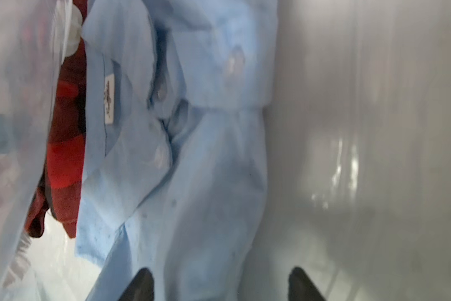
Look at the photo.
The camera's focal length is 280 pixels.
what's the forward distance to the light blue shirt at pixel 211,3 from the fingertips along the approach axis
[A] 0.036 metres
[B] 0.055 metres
B
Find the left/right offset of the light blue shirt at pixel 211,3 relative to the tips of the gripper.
0.003 metres left
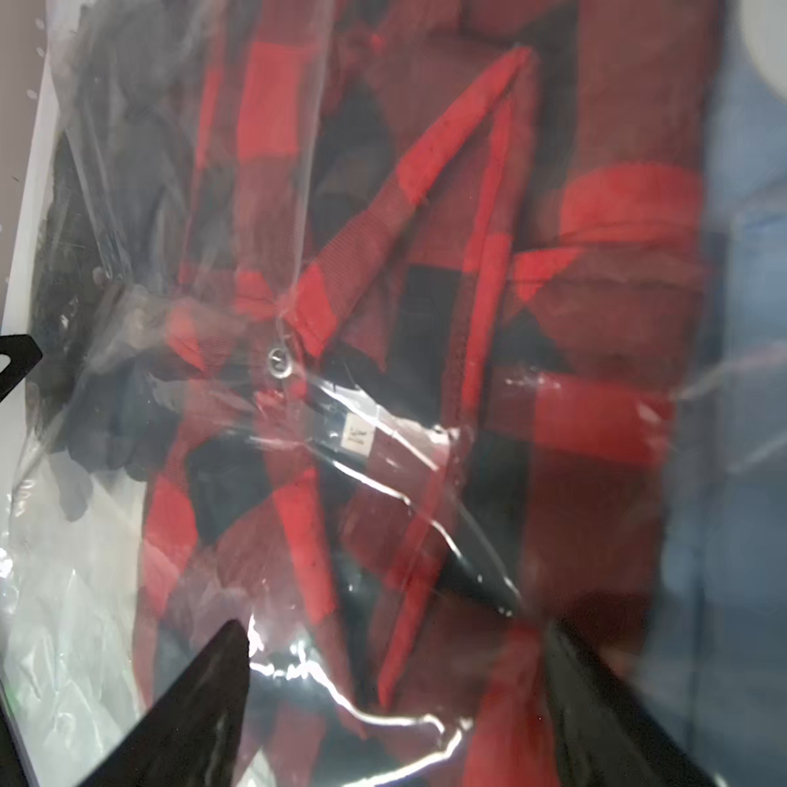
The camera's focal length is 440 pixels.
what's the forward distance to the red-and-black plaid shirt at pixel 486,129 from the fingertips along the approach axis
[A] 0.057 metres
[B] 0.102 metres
A
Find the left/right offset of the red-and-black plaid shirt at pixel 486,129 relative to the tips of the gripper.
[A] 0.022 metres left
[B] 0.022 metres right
B
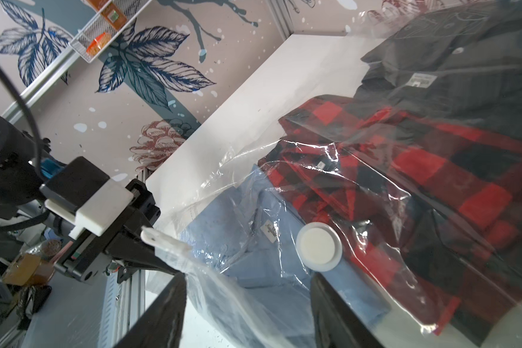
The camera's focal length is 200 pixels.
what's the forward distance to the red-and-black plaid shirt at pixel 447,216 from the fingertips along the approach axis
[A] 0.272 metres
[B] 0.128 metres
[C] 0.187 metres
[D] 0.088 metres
D
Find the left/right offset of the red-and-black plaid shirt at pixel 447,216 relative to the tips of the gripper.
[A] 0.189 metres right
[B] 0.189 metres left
A
